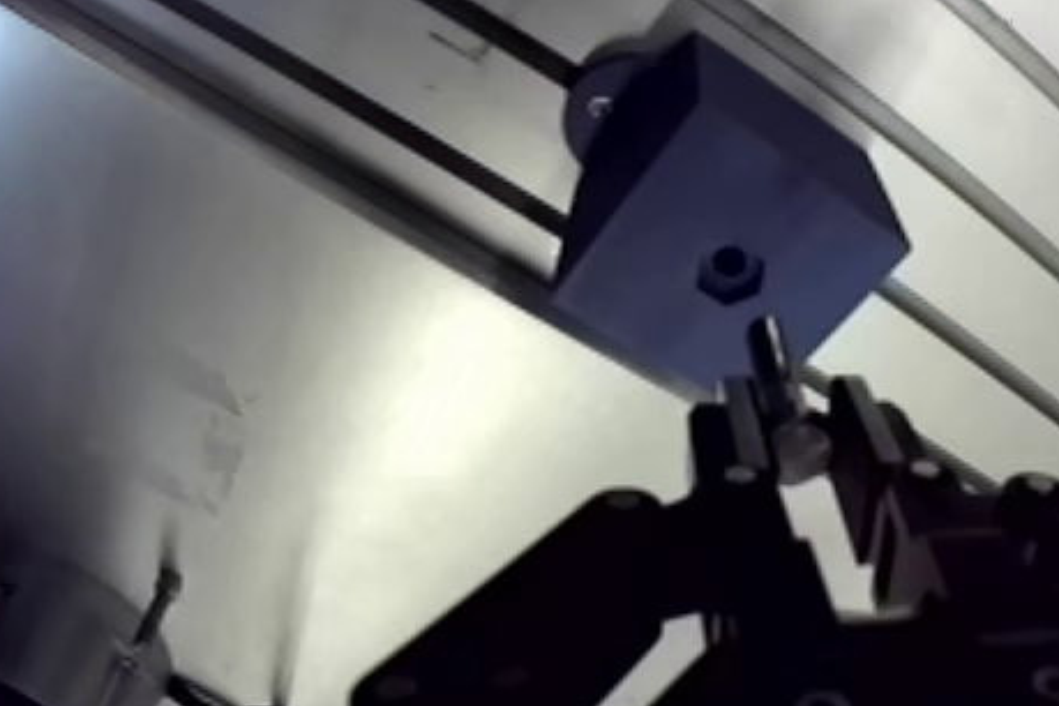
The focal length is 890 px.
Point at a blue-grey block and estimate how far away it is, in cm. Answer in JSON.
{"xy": [725, 176], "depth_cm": 22.9}
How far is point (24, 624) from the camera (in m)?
0.399
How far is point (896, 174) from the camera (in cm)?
30.2
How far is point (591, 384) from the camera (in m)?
0.346
